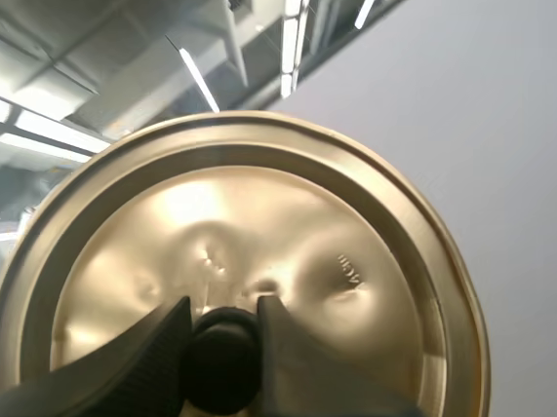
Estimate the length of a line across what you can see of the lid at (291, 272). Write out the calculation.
Physical span: about 16.0 cm
Edge pixels: (21, 239), (475, 296)
Span in the image = sqrt((475 - 21)^2 + (296 - 239)^2) = 458 px
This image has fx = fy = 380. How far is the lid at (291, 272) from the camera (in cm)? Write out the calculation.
Depth = focal length * physical span / span in the image = 380 * 16.0 / 458 = 13.3 cm
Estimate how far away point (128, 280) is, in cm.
14.3
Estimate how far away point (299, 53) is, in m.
1.765
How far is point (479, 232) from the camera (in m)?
0.305
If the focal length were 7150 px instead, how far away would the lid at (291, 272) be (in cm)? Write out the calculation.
Depth = focal length * physical span / span in the image = 7150 * 16.0 / 458 = 249.8 cm
